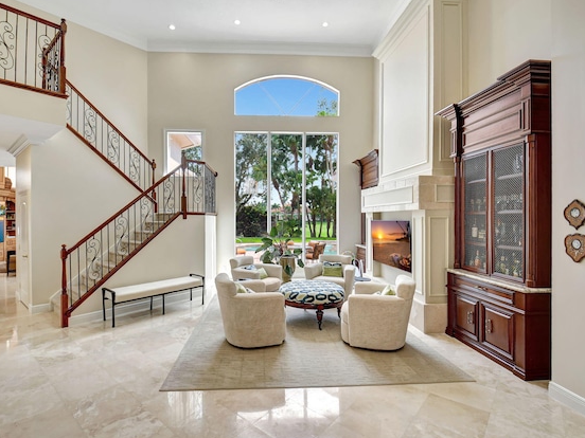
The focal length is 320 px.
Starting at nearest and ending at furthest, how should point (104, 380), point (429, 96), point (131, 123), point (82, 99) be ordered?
point (104, 380)
point (429, 96)
point (82, 99)
point (131, 123)

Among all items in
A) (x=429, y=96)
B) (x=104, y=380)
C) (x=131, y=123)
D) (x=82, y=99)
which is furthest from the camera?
(x=131, y=123)

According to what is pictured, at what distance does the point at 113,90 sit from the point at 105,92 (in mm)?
228

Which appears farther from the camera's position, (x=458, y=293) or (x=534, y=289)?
(x=458, y=293)

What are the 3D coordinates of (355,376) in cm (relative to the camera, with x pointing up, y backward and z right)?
(-166, -341, 66)

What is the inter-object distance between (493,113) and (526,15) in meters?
1.24

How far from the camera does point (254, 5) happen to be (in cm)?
680

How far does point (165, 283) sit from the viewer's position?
5.72 m

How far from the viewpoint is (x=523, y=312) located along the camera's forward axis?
136 inches

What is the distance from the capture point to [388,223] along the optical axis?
660 centimetres

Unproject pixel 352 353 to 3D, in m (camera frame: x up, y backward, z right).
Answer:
(-1.66, -3.98, 0.73)

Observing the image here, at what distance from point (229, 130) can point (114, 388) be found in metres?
6.73

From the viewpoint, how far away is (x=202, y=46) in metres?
8.25

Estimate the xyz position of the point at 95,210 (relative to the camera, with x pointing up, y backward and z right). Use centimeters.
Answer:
(19, -639, -405)

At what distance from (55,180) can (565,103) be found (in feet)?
24.6

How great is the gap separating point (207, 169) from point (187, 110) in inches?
77.2

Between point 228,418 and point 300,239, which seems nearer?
point 228,418

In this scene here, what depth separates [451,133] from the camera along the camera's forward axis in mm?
4770

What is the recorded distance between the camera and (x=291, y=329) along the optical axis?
4879 mm

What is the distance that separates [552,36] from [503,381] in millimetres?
3438

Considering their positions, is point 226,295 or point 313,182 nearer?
point 226,295

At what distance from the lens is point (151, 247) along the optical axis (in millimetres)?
5945

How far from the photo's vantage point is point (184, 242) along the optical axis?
6.37 metres
